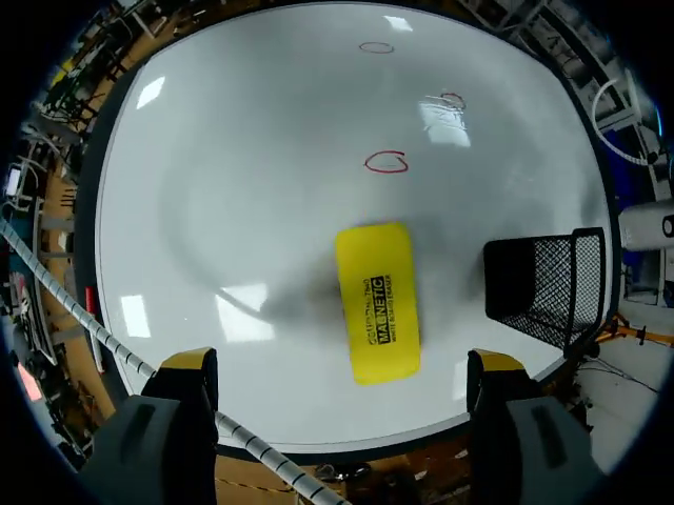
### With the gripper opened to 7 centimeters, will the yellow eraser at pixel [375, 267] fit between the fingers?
Yes

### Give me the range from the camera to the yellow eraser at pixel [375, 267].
140 millimeters

